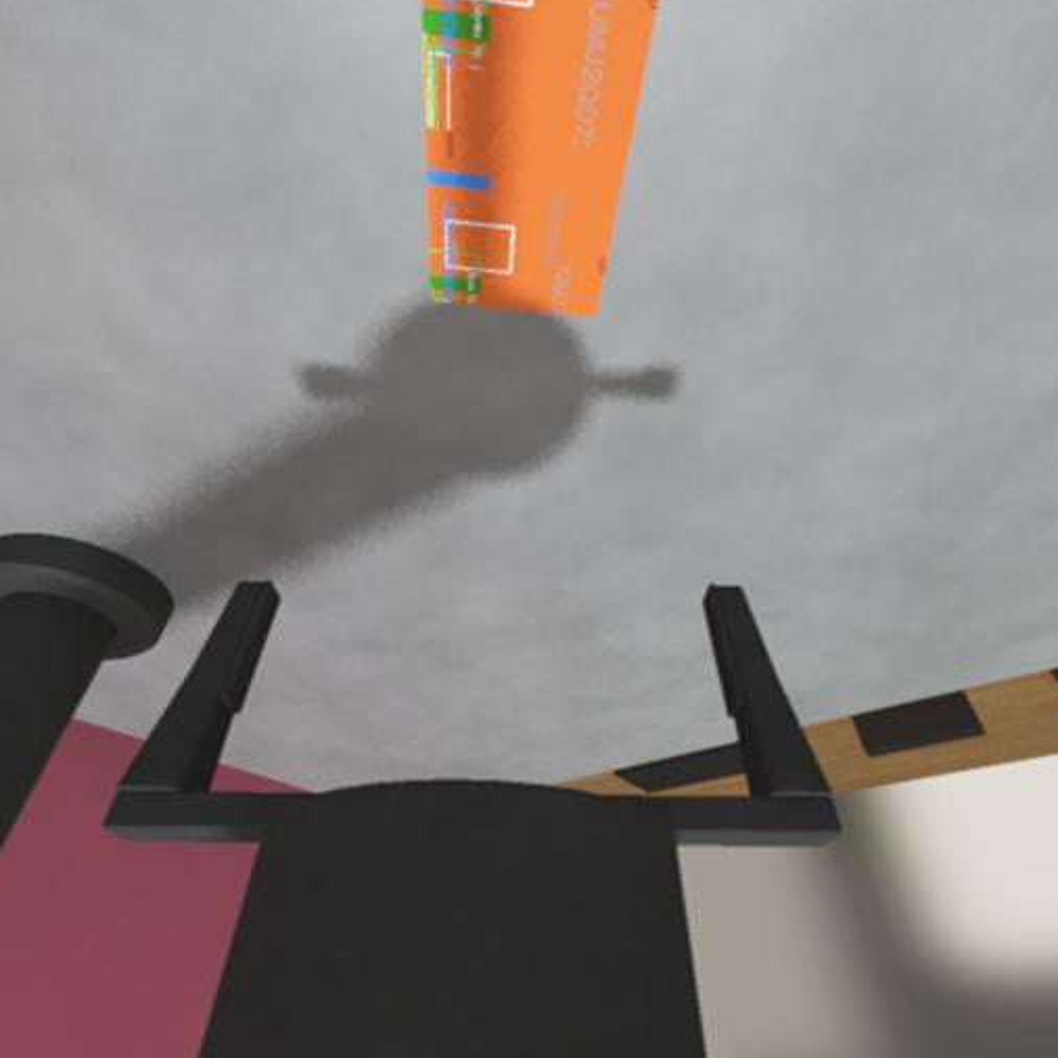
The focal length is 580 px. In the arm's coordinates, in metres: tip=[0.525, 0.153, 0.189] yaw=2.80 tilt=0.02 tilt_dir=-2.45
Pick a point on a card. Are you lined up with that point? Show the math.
Card: at (527, 122)
Where the gripper would land: (504, 363)
Offset right in the picture: about 0.008 m
Offset up in the picture: about 0.075 m
Picture right, in the arm's axes = (cos(yaw), sin(yaw)) = (cos(2.80), sin(2.80)) = (-0.942, 0.335)
Picture up, in the arm's axes = (-sin(yaw), cos(yaw)) = (-0.335, -0.942)
Move = offset right * picture right + offset up * picture up = 0.008 * (-0.942, 0.335) + 0.075 * (-0.335, -0.942) = (-0.033, -0.068) m
New position = tip + move = (0.525, 0.153) + (-0.033, -0.068) = (0.492, 0.085) m
Length of the move = sqrt((-0.033)^2 + (-0.068)^2) = 0.076 m
Lined up (within 0.02 m)? 0.076 >= 0.02, so no
